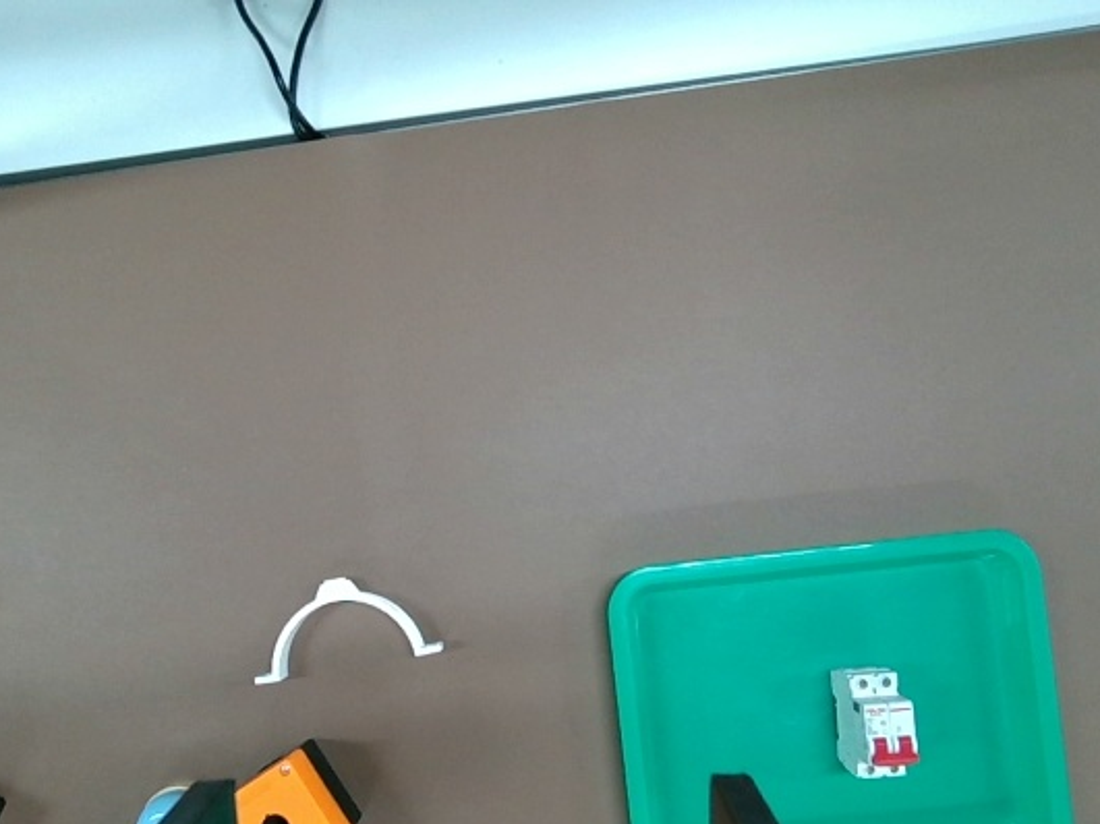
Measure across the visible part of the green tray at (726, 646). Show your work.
Physical span: about 33.2 cm
Edges: (621, 744), (1056, 697)
Apparent span = sqrt((1056 - 621)^2 + (744 - 697)^2) = 438 px
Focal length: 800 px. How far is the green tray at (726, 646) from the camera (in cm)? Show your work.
Distance = focal length * physical span / apparent span = 800 * 33.2 / 438 = 60.6 cm
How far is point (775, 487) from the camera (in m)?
0.643
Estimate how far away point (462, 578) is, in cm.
64.9
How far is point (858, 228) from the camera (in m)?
0.646
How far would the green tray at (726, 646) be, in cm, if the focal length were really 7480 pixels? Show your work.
Distance = focal length * physical span / apparent span = 7480 * 33.2 / 438 = 567.0 cm
